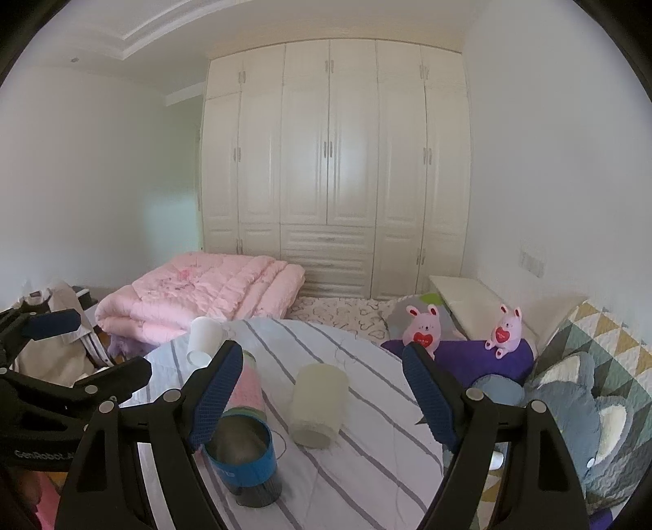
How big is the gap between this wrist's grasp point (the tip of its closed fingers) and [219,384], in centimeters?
5.9

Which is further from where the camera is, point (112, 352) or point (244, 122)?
point (244, 122)

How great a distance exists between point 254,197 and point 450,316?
174.2cm

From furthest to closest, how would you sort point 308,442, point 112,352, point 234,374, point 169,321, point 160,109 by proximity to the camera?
1. point 160,109
2. point 112,352
3. point 169,321
4. point 308,442
5. point 234,374

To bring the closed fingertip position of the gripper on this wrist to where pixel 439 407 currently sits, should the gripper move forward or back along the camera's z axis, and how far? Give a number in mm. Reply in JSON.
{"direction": "back", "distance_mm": 54}

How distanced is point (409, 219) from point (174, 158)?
2.970 metres

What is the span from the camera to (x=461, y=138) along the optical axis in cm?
157.4

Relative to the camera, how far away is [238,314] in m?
1.053

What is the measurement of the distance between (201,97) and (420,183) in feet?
9.777

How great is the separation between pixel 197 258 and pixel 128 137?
78.91 inches

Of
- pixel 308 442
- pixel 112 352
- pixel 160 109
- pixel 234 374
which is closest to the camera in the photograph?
pixel 234 374

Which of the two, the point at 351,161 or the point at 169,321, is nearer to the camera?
the point at 169,321

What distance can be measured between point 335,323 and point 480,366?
890mm

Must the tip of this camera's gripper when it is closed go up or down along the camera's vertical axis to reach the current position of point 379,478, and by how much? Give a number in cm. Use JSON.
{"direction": "down", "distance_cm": 20.2}

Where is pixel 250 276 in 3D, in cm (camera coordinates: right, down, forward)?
(-39.7, -1.6, 137.1)

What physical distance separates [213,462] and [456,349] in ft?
2.449

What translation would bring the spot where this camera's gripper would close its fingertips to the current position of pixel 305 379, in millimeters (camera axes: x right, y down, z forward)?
(-23, 100, 196)

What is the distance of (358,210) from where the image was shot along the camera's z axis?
193.2 centimetres

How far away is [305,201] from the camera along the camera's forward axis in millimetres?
1967

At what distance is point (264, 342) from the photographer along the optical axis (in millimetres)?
508

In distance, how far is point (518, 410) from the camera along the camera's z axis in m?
0.063

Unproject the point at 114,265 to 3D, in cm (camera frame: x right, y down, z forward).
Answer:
(-224.0, -15.4, 204.2)

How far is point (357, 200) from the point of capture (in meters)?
1.905

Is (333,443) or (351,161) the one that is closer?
(333,443)

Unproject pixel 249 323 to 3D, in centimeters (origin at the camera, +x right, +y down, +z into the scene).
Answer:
(-17.3, 10.4, 57.9)

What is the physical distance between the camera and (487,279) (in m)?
1.452

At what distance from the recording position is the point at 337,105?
166.9cm
